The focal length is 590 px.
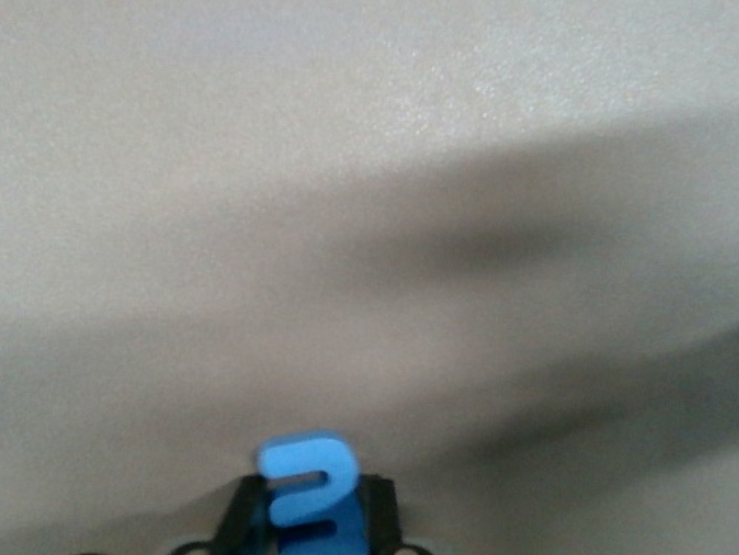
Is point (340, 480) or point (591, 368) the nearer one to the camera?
point (340, 480)

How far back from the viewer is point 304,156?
0.492ft

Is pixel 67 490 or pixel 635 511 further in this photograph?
pixel 635 511

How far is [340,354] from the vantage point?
15.5 centimetres

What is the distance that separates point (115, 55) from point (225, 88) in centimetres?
2.7

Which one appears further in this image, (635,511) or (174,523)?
(635,511)

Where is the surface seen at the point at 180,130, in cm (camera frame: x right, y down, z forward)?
(-4.6, -3.6, 14.4)

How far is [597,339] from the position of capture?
169 mm

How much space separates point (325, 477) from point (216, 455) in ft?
0.096

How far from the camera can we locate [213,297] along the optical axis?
14.8cm

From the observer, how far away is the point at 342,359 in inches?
6.11

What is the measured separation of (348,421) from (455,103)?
0.089 m

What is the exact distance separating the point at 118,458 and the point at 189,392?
25 millimetres

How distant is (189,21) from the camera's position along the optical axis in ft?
0.469

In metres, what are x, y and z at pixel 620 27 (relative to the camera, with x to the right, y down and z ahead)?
(0.068, -0.067, 0.163)

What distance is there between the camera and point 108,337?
0.144m

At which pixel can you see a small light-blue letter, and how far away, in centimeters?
[310, 486], 15.0 centimeters

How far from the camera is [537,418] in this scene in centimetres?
16.7
